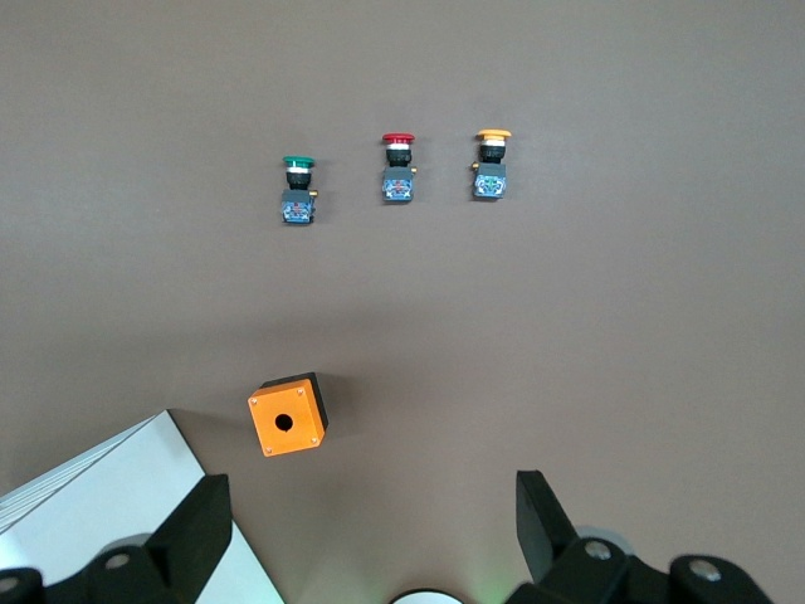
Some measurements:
* **sensor-to-orange box at pixel <289, 415> distance (m):** 0.58
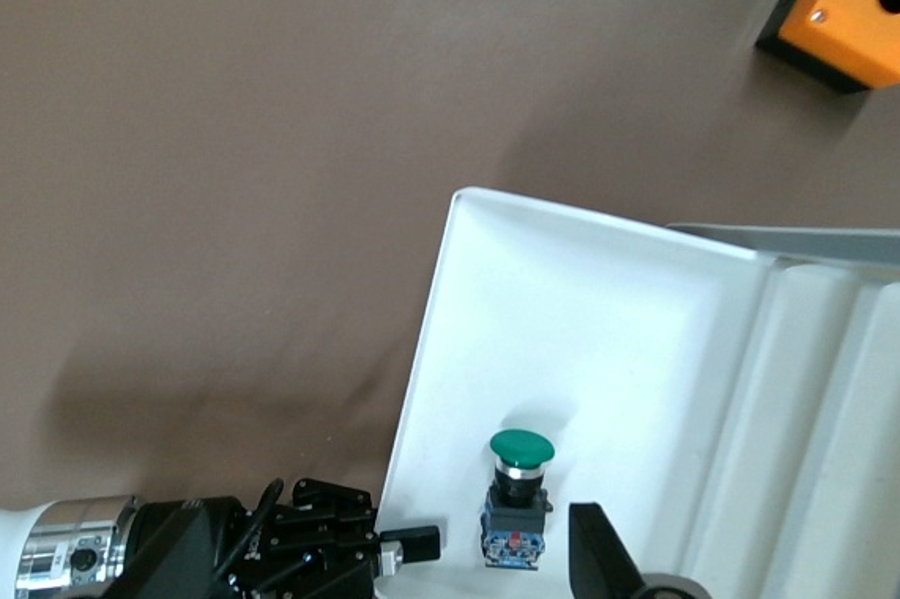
* **sensor-to-green-capped button at pixel <517, 448> distance (m):** 0.36
